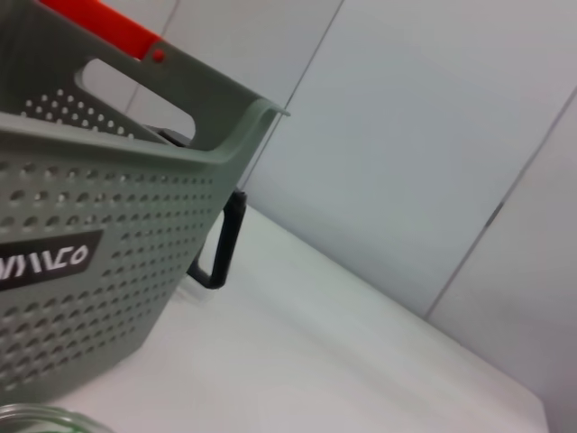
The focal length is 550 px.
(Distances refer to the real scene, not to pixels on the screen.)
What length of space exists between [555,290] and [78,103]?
69.3 cm

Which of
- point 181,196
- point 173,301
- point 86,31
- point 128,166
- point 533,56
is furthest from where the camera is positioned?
point 533,56

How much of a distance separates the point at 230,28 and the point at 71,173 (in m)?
0.839

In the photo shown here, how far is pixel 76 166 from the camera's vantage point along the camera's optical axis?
0.200m

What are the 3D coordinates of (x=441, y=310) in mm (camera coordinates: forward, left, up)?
(865, -249, -142)

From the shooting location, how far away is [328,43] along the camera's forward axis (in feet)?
3.008

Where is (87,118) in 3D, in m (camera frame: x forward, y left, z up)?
(0.424, 0.149, 0.078)

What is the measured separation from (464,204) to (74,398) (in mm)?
677

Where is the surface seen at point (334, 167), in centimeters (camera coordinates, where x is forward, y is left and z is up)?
(92.3, -8.7, 8.9)

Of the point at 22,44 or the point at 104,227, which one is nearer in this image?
the point at 104,227

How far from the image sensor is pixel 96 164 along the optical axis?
0.685 feet

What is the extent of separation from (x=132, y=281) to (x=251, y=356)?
0.196m

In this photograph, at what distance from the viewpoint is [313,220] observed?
3.090 ft

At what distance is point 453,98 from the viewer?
2.773 ft

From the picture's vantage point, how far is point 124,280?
0.918 feet

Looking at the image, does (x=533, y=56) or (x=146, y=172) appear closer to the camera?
(x=146, y=172)

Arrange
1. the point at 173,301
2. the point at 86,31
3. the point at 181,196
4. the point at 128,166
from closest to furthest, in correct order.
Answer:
the point at 128,166, the point at 181,196, the point at 86,31, the point at 173,301

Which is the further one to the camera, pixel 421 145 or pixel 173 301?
pixel 421 145

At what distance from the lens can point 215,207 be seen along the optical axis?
0.337 metres

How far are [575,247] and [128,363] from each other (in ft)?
2.205

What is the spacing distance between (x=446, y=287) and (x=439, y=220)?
105 millimetres

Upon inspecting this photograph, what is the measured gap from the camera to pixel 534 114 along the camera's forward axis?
2.639 ft

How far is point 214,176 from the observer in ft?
1.001
